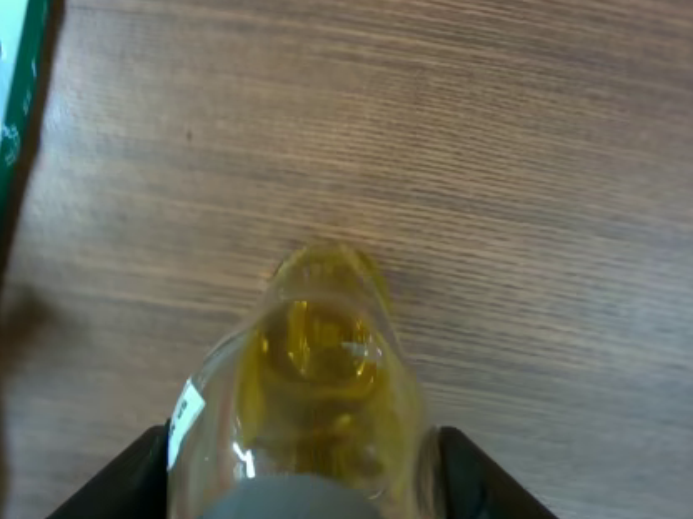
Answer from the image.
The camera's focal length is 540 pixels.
Q: In the end effector frame, what up/down move lines me up with the bottle at (300, 405)? Answer in millimetres.
A: 18 mm up
